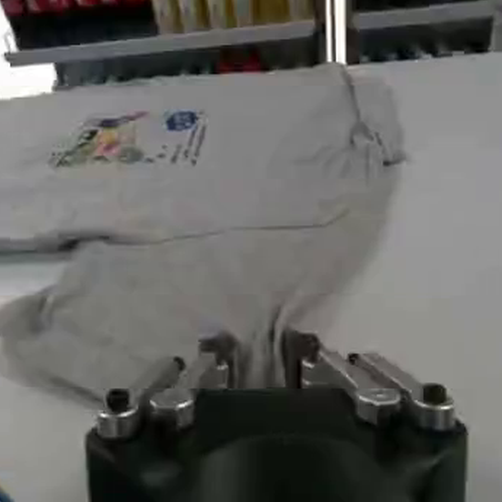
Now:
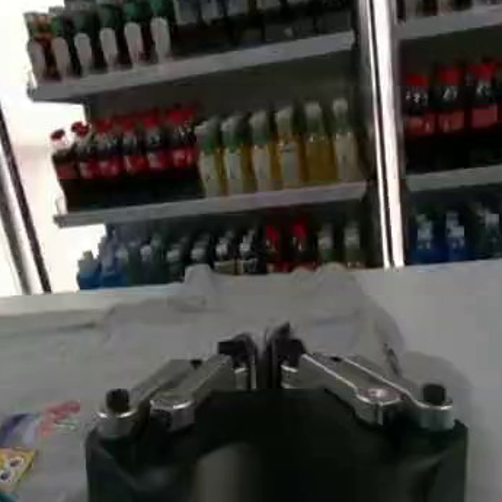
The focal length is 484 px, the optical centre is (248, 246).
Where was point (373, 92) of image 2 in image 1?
out of view
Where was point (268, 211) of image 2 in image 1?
[221, 50]
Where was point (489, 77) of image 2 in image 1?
out of view
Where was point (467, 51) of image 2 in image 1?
out of view
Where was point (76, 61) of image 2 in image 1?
out of view
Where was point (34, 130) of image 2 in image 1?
out of view
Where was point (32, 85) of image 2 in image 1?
out of view
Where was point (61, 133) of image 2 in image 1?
out of view
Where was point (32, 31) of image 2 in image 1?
out of view
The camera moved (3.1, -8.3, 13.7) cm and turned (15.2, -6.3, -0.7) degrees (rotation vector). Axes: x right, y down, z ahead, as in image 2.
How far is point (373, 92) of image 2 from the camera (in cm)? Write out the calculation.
In image 1: out of view, so can't triangulate
Depth by eye ≈ 103.2 cm
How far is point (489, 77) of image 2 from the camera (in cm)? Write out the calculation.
In image 1: out of view, so can't triangulate
Depth by eye ≈ 112.0 cm
